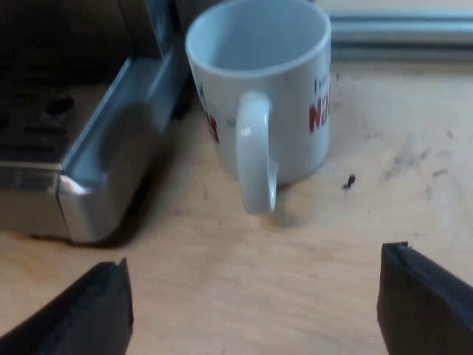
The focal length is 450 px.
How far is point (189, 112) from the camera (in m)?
0.36
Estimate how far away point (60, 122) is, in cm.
28.7
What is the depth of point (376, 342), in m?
0.23
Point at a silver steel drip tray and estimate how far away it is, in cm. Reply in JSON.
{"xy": [111, 163], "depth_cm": 26.5}
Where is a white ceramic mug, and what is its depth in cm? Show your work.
Pixel: (288, 126)
Edges: (202, 106), (329, 106)
Apparent span = 329 - 202 = 127 px
True span: about 7.7 cm
Depth = focal length * true span / apparent span = 450 * 7.7 / 127 = 27.3 cm
